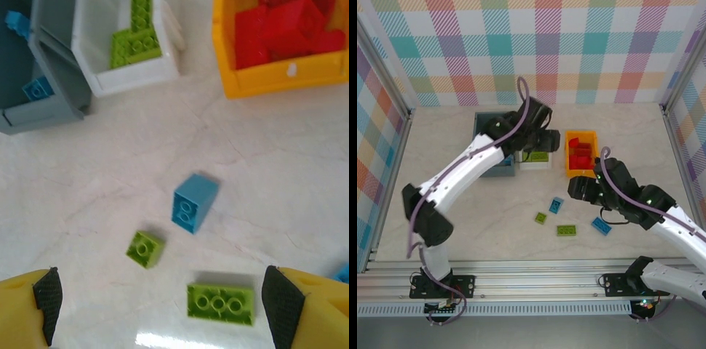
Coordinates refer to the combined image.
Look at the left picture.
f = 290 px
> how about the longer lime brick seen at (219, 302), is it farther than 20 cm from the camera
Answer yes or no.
Yes.
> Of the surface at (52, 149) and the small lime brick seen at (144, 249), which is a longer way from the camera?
The surface at (52, 149).
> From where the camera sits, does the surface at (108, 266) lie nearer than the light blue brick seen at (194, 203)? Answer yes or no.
No.
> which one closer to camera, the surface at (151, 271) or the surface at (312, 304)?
The surface at (312, 304).
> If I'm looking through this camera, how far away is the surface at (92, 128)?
40.5 cm.
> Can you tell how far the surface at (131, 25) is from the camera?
37.7 cm.
